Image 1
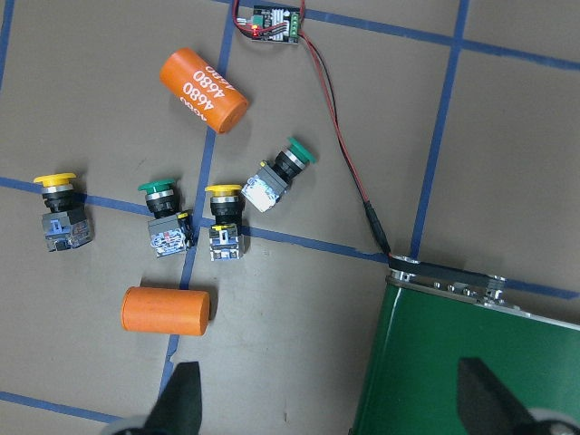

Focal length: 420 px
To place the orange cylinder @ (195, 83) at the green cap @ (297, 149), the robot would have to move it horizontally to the right in the image.
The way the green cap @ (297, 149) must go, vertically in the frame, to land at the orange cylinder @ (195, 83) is up.
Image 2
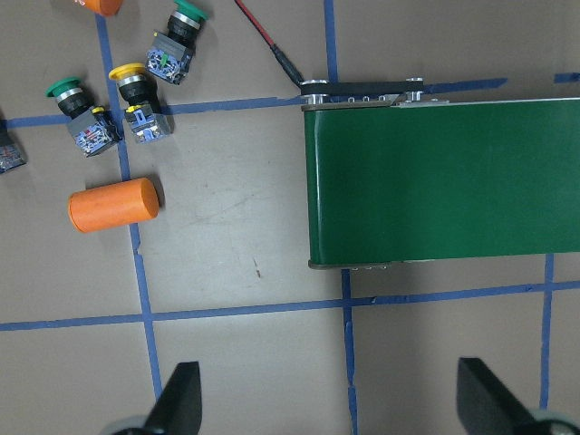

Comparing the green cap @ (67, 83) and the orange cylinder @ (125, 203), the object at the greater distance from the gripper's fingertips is the green cap.
